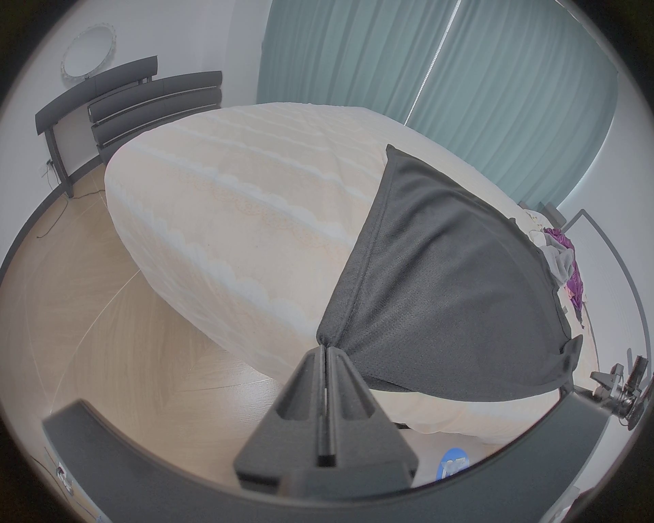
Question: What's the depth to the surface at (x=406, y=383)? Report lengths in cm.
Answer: 9.6 centimetres.

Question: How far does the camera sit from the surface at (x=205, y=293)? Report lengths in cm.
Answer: 13.1 centimetres.

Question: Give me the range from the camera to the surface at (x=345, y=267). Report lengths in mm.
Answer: 130 millimetres.

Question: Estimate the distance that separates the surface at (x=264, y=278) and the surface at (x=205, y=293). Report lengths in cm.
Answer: 6.4 centimetres.

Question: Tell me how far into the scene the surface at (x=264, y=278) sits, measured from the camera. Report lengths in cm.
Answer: 11.6 centimetres.

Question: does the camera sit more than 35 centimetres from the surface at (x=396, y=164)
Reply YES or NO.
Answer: NO.

